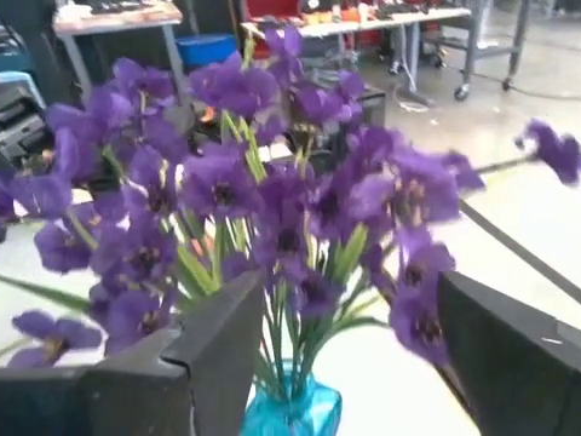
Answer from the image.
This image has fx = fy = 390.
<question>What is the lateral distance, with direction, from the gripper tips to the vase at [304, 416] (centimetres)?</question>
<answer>1.9 cm to the left</answer>
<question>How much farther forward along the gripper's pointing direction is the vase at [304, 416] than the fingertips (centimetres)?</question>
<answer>approximately 13.0 cm</answer>
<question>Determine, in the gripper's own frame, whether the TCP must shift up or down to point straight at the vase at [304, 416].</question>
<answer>down</answer>
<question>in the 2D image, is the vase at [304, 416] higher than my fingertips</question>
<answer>no</answer>
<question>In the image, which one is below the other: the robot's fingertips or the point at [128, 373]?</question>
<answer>the point at [128, 373]</answer>
